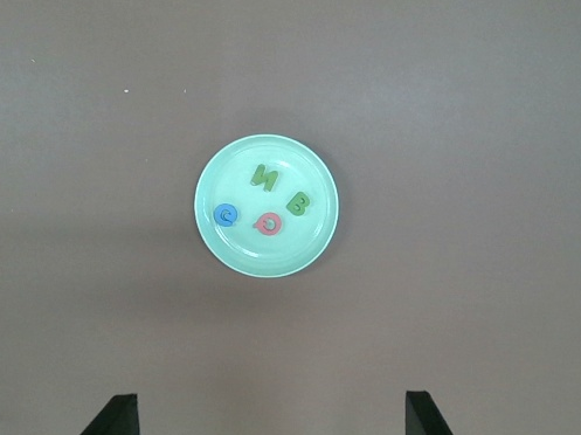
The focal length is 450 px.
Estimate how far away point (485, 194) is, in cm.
63.8
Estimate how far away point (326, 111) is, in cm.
62.3
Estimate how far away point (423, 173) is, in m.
0.64
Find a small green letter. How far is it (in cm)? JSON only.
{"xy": [301, 201], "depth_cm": 64.2}
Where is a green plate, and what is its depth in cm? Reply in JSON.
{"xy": [267, 195], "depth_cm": 64.3}
